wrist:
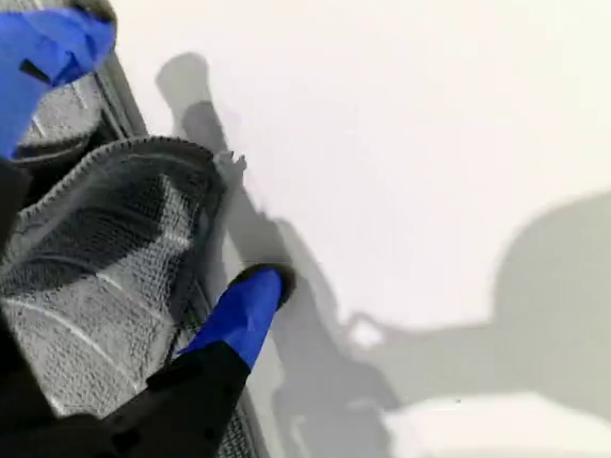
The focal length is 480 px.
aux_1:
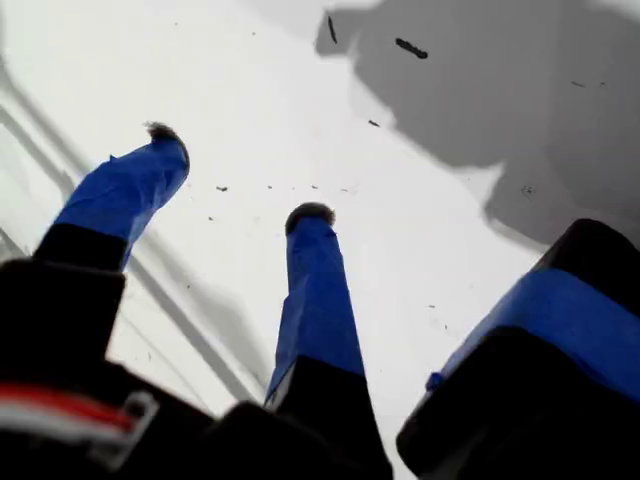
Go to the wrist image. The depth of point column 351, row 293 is 13.5 cm.
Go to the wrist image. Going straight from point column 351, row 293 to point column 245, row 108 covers 6.2 cm.
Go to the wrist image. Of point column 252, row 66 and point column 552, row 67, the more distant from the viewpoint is point column 252, row 66.
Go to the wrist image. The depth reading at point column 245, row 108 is 14.1 cm.
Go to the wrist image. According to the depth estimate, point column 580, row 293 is 10.4 cm from the camera.
